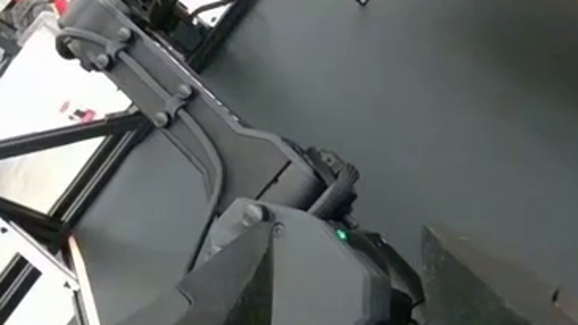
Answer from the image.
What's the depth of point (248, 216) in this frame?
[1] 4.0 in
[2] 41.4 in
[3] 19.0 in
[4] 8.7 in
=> [4]
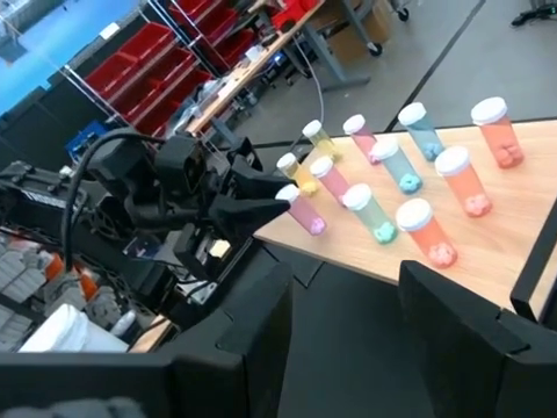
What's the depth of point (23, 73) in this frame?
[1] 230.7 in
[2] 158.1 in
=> [2]
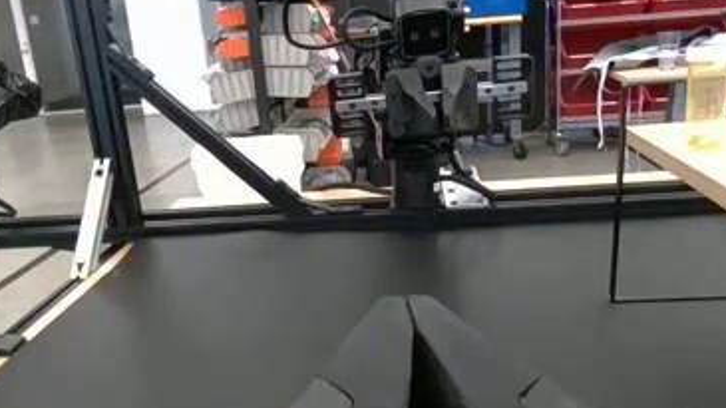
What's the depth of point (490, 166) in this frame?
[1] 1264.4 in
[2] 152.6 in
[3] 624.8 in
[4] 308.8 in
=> [2]
